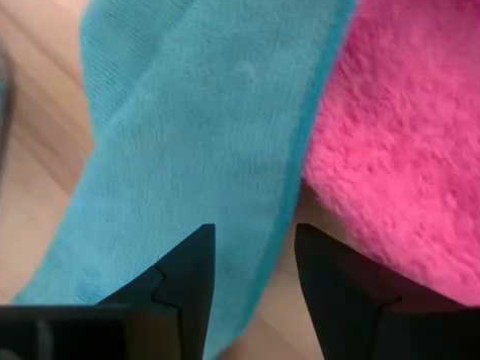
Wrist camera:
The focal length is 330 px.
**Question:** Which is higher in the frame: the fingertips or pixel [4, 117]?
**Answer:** Pixel [4, 117]

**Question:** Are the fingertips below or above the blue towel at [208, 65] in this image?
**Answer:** Below

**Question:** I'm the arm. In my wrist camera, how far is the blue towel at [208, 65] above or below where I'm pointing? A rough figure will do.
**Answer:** Up: 5 cm

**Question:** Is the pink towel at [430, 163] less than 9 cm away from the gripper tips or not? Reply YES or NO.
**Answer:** YES

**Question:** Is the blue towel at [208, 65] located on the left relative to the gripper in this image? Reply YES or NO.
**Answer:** YES

